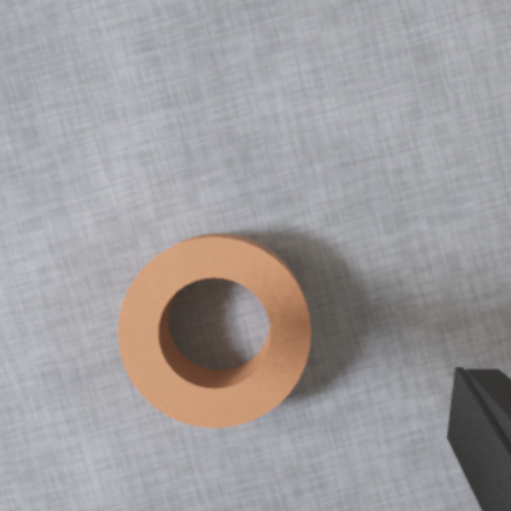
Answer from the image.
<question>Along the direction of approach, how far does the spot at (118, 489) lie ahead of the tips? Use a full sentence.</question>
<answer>For the fingertips to be even with the spot at (118, 489), the arm must advance 6.4 cm.</answer>
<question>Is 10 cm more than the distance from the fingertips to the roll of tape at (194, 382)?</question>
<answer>Yes</answer>
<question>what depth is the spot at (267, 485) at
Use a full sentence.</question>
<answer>From the viewpoint of this photo, the spot at (267, 485) is 20.3 cm away.</answer>
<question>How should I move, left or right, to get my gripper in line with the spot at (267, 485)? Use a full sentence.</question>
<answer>Relative to the end effector, the spot at (267, 485) falls on the right.</answer>
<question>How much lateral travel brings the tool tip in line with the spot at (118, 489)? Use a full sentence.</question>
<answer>Laterally, the spot at (118, 489) lies away from the gripper tips by 3.2 cm to the left.</answer>
